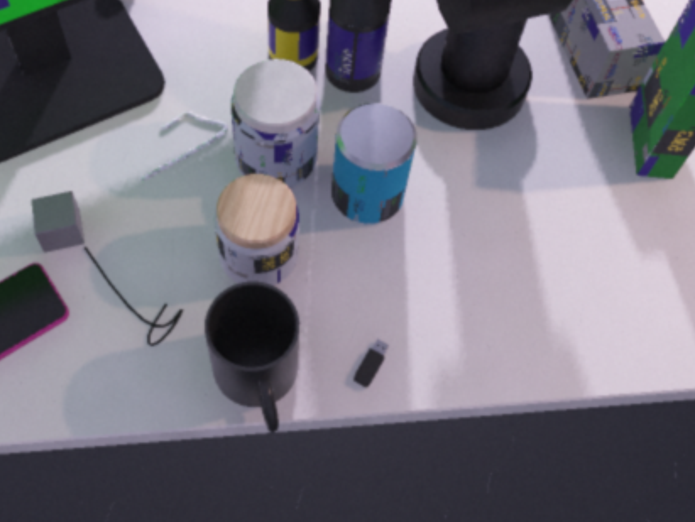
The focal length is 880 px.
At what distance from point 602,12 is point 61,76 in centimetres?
58.0

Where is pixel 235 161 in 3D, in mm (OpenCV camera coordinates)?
(-115, -102, 899)

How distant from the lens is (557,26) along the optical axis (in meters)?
1.004

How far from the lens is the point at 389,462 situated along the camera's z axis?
155.1cm

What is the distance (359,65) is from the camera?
3.000ft

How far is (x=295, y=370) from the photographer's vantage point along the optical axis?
784mm

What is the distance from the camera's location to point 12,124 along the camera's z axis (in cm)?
90.1

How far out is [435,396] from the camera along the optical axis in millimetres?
814

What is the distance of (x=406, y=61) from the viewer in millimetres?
981

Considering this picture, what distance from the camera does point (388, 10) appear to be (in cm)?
86.2

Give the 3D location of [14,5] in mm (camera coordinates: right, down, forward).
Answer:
(-328, -251, 826)
